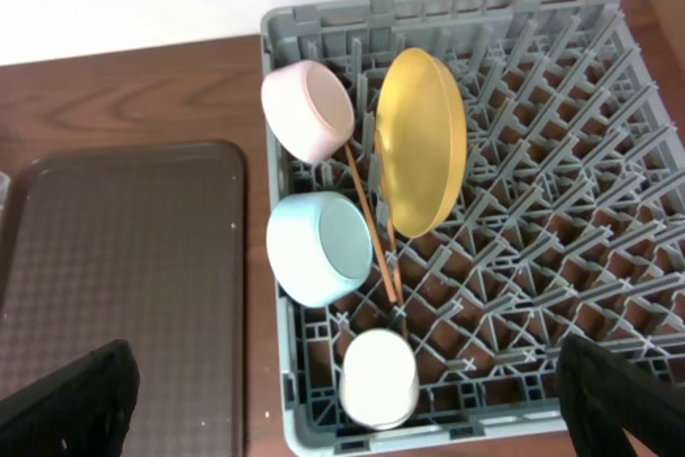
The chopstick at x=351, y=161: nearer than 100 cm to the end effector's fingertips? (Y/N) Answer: Y
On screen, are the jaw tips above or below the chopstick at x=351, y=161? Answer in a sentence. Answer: The jaw tips appear below the chopstick at x=351, y=161 in the image.
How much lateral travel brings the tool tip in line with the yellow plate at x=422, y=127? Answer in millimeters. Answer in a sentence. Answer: The side offset from the fingertips to the yellow plate at x=422, y=127 works out to 85 mm right.
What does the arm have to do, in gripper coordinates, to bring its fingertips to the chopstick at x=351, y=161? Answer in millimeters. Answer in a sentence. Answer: The TCP reaches the chopstick at x=351, y=161 after a tool-frame translation of 14 mm right, 79 mm down and 423 mm forward.
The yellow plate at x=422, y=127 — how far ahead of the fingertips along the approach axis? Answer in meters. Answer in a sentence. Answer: Counting only the direction the gripper points, the yellow plate at x=422, y=127 is ahead of the jaw tips by 0.369 m.
